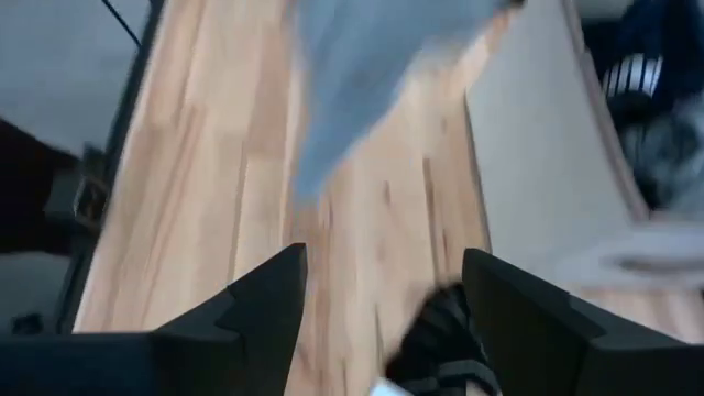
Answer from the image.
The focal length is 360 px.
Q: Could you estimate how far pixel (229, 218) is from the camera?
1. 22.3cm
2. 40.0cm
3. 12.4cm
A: 2. 40.0cm
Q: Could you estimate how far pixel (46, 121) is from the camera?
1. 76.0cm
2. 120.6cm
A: 2. 120.6cm
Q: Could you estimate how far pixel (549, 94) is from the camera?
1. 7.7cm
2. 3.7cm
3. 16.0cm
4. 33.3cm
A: 4. 33.3cm
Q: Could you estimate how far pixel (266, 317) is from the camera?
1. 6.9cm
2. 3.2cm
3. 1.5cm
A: 1. 6.9cm
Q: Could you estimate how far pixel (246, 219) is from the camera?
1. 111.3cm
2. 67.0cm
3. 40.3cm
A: 3. 40.3cm
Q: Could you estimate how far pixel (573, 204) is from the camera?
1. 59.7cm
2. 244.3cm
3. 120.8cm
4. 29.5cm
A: 4. 29.5cm
